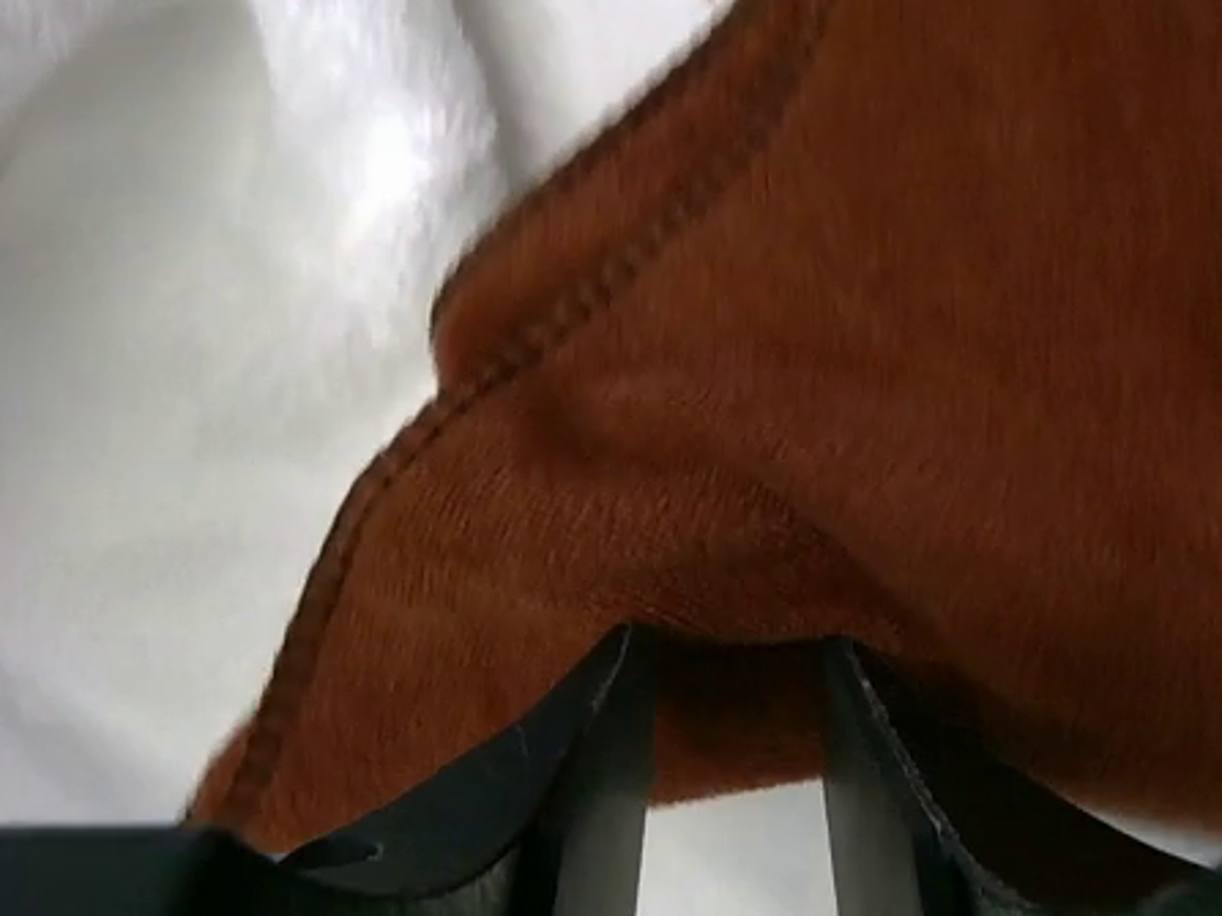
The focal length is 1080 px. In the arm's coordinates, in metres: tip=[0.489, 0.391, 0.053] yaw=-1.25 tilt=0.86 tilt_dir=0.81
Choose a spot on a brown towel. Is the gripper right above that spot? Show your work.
Brown towel: at (1070, 313)
Where the gripper would land: (733, 649)
Offset right in the image ~ 0.042 m
Offset up in the image ~ 0.045 m
Image right, in the arm's axes = (cos(yaw), sin(yaw)) = (cos(-1.25), sin(-1.25)) = (0.315, -0.949)
Image up, in the arm's axes = (-sin(yaw), cos(yaw)) = (0.949, 0.315)
Move = offset right * image right + offset up * image up = 0.042 * (0.315, -0.949) + 0.045 * (0.949, 0.315) = (0.056, -0.026) m
Target = tip + move = (0.489, 0.391) + (0.056, -0.026) = (0.545, 0.365) m
Length of the move = sqrt(0.056**2 + (-0.026)**2) = 0.062 m
Lined up (within 0.02 m)? 0.062 >= 0.02, so no
